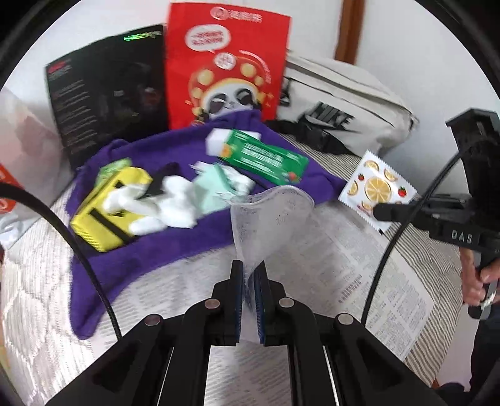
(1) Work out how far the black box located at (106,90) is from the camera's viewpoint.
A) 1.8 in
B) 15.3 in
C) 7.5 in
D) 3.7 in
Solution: C) 7.5 in
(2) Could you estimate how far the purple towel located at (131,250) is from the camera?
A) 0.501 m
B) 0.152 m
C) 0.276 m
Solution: B) 0.152 m
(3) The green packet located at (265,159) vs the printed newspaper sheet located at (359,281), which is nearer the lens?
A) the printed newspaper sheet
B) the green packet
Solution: A) the printed newspaper sheet
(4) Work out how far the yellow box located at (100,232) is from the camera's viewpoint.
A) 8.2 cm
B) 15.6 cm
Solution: B) 15.6 cm
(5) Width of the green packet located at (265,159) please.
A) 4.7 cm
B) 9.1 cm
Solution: A) 4.7 cm
